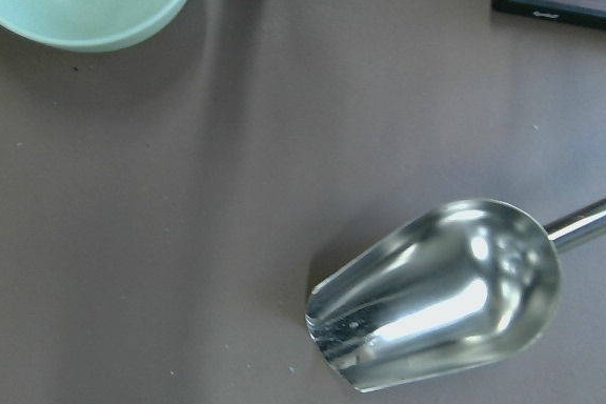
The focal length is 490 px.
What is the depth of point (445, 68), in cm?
31.9
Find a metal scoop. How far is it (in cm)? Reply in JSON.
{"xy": [455, 293], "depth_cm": 29.1}
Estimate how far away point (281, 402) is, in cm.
30.9
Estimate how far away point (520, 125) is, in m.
0.321
